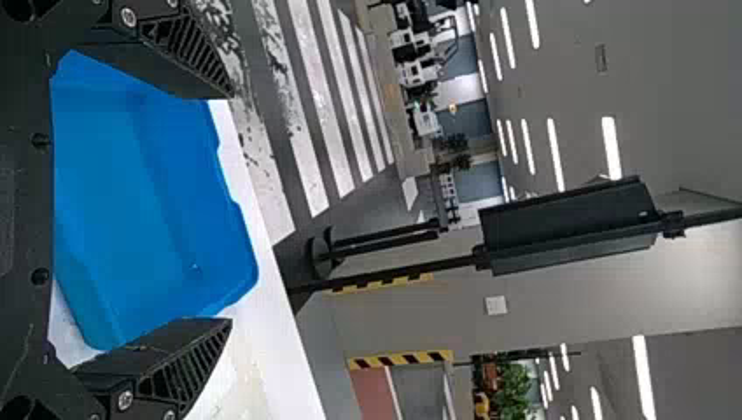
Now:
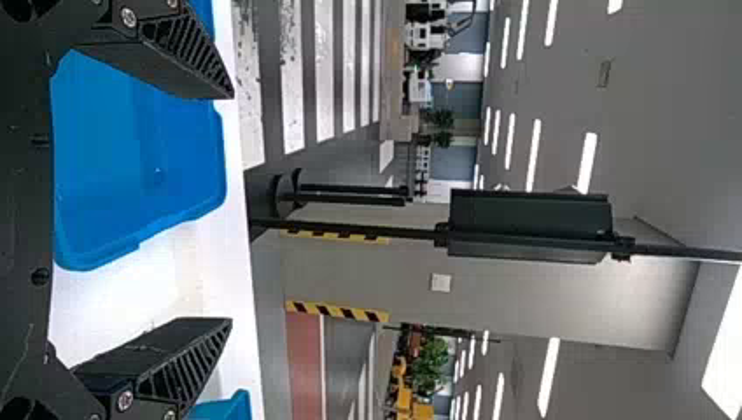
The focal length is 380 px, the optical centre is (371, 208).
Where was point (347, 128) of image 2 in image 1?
[366, 177]
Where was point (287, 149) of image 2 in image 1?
[314, 212]
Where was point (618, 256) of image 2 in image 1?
[670, 234]
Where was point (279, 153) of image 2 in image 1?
[306, 218]
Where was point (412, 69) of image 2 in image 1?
[413, 105]
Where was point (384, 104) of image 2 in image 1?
[395, 144]
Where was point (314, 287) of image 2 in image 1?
[370, 340]
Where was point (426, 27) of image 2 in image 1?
[416, 63]
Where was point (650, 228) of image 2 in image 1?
[701, 195]
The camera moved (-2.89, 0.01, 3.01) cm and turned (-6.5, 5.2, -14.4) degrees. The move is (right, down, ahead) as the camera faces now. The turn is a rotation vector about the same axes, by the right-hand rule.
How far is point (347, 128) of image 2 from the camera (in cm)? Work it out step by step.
In image 1: (366, 177)
Lens distortion: small
With the camera's turn undone = (366, 177) rotated by (6.5, -5.2, 14.4) degrees = (345, 129)
Disparity in x = 345 - 347 = -2 px, too small to triangulate
Depth ~ 448.1 cm
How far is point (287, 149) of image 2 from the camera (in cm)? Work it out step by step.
In image 1: (314, 212)
Lens distortion: small
With the camera's turn undone = (314, 212) rotated by (6.5, -5.2, 14.4) degrees = (284, 150)
Disparity in x = 284 - 287 = -3 px, too small to triangulate
Depth ~ 280.1 cm
